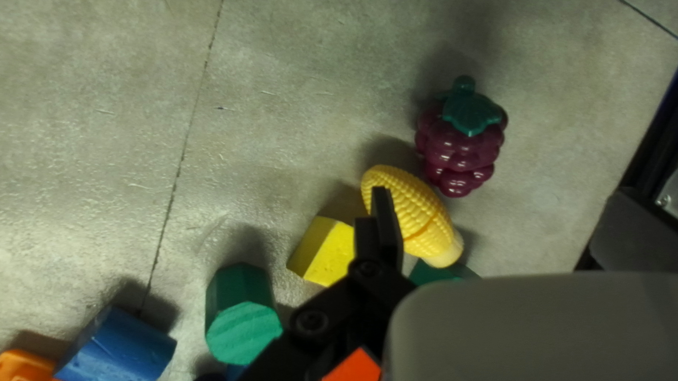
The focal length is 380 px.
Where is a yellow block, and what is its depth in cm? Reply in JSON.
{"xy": [321, 258], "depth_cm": 20.4}
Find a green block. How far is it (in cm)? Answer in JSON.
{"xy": [243, 326], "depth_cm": 18.8}
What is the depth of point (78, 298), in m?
0.20
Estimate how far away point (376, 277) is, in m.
0.10
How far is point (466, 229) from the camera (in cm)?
26.2
